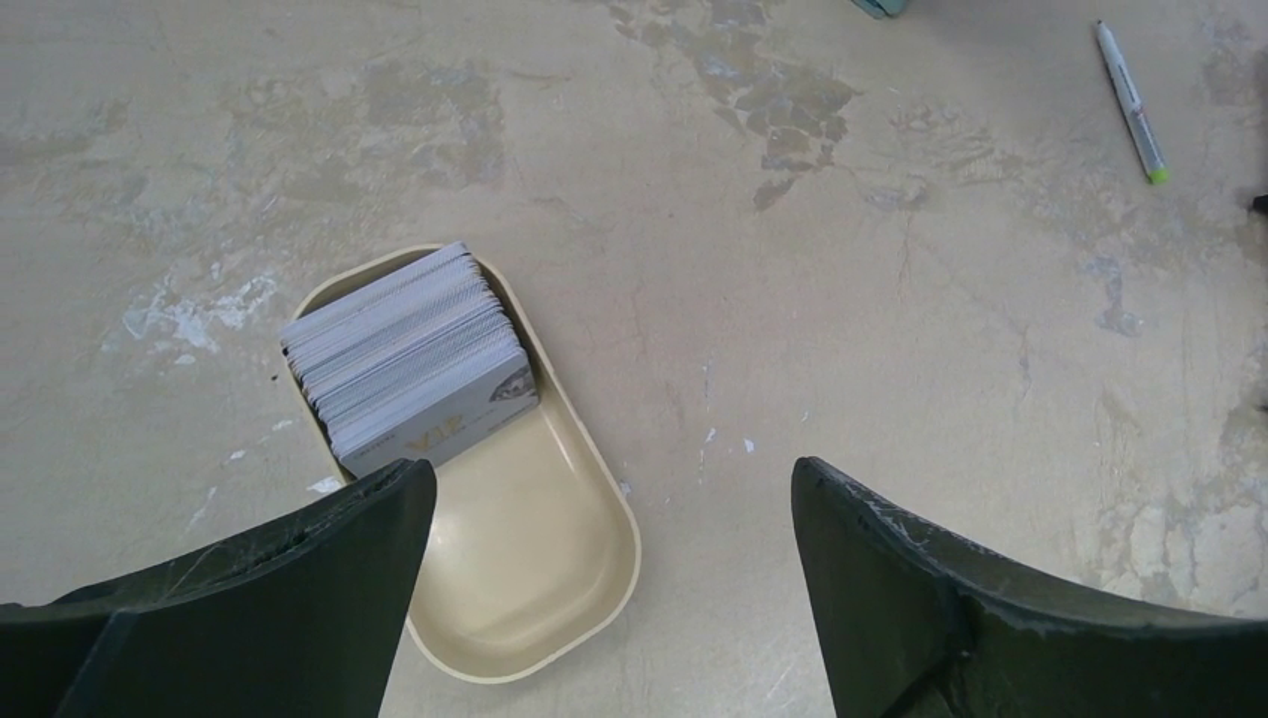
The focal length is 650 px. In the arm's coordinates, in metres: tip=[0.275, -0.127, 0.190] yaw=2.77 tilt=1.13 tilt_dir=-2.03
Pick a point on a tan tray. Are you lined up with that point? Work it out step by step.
Tan tray: at (534, 545)
Where the gripper would land if lowered straight down: (560, 517)
Offset right in the image ≈ -0.012 m
Offset up in the image ≈ -0.013 m
Image right, in the arm's axes = (cos(yaw), sin(yaw)) = (cos(2.77), sin(2.77)) = (-0.932, 0.363)
Image up, in the arm's axes = (-sin(yaw), cos(yaw)) = (-0.363, -0.932)
Move = offset right · image right + offset up · image up = -0.012 · (-0.932, 0.363) + (-0.013) · (-0.363, -0.932) = (0.016, 0.008) m
Target = tip + move = (0.275, -0.127) + (0.016, 0.008) = (0.291, -0.119) m
Length of the move = √(0.016² + 0.008²) = 0.018 m
Lined up (within 0.02 m)? 0.018 < 0.02, so yes
